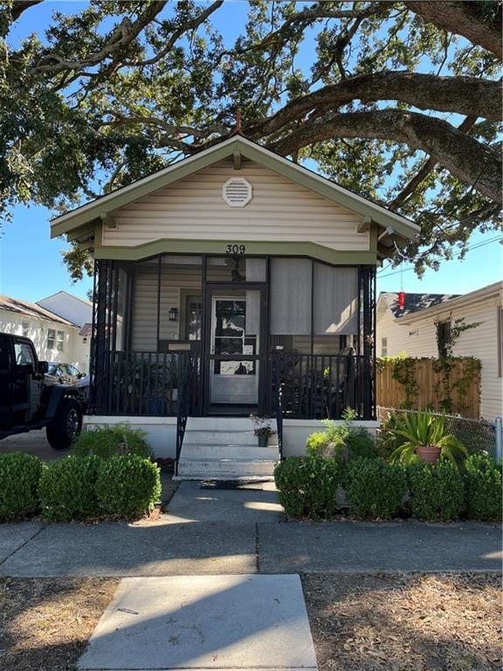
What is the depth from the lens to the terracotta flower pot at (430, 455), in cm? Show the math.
Edges: (416, 452), (440, 452)
Actual size across the line of sight ≈ 32.8 cm
Size in the image = 440 − 416 = 24 px
Focal length ≈ 520 px
Distance = focal length × actual size ÷ size in the image = 520 × 32.8 ÷ 24 = 710.7 cm
